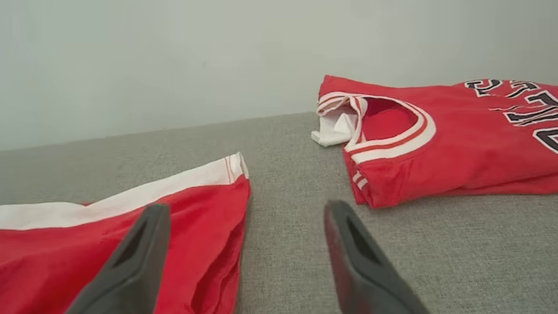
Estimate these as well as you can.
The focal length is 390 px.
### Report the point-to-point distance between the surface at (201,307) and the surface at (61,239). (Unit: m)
0.118 meters

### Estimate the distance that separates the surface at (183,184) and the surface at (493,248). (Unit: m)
0.200 meters

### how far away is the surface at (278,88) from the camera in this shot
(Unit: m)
0.560 meters

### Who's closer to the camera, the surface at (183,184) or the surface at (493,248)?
the surface at (493,248)

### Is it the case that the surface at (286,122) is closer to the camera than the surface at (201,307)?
nope

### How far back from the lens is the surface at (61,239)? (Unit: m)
0.243 meters

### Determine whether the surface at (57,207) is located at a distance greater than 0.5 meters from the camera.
nope

